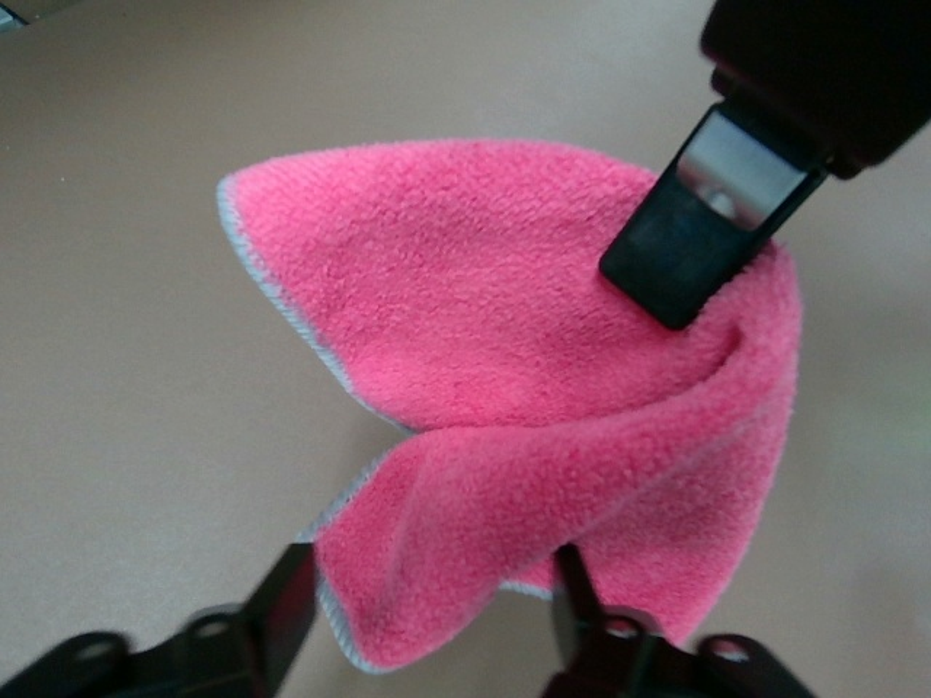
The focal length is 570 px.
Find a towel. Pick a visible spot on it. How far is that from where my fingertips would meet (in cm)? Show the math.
Where the fingertips would meet: pixel (434, 568), depth ≈ 16.4 cm
Towel: pixel (431, 265), depth ≈ 14.0 cm
Forward = object depth − fingertip depth = 14.0 − 16.4 = -2.4 cm
Right of the fingertips ≈ 0.1 cm
Down from the fingertips ≈ -8.4 cm
Straight-line distance = √(forward² + right² + down²) = √((-2.4)² + 0.1² + (-8.4)²) = 8.7 cm
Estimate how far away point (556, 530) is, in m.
0.116
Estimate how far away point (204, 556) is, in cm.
31.6
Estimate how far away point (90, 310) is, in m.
0.353
